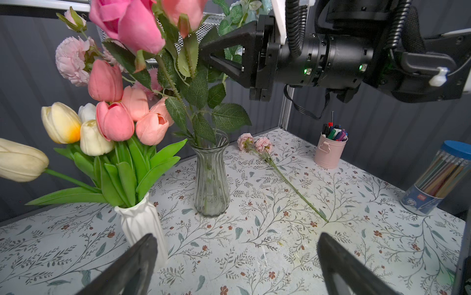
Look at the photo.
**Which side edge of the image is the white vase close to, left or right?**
left

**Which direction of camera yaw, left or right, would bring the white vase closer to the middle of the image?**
left

